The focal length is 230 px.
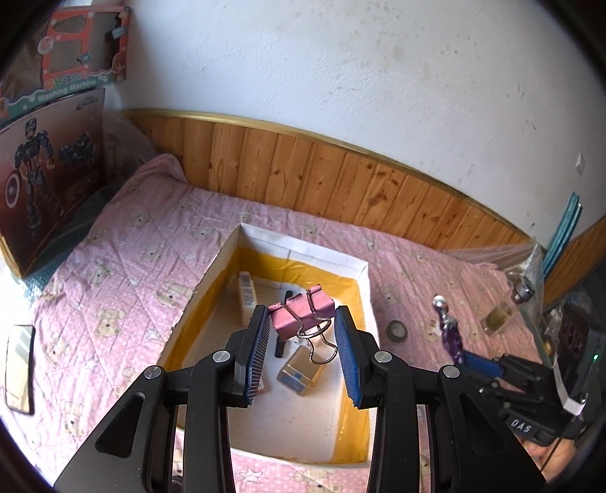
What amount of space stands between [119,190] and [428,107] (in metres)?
0.85

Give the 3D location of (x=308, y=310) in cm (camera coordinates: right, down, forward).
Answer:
(0.5, 3.0, 11.8)

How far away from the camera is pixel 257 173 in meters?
0.62

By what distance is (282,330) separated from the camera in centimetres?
11.6

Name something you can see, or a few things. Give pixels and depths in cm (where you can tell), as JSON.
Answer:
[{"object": "white cardboard box", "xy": [303, 247], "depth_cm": 37.3}, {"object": "small white carton", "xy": [247, 298], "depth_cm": 33.9}, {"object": "pink binder clip", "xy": [299, 317], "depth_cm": 11.6}, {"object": "glass bottle", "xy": [500, 319]}, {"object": "tan packet", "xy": [299, 374], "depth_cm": 27.5}, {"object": "black pen", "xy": [280, 343]}]

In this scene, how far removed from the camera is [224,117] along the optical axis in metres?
0.52

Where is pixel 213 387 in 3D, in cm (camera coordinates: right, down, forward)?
(-2.7, 4.3, 6.1)

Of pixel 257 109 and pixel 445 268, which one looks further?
pixel 445 268

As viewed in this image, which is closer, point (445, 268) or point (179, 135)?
point (179, 135)

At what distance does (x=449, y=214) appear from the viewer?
0.65 m

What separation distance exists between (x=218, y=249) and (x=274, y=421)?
0.35 m

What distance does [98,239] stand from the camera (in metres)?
0.39

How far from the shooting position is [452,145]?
516 mm

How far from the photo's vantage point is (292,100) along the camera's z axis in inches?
19.52

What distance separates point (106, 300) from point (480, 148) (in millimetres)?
998

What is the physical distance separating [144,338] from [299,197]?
1.733ft

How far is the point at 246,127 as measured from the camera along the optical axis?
538 mm
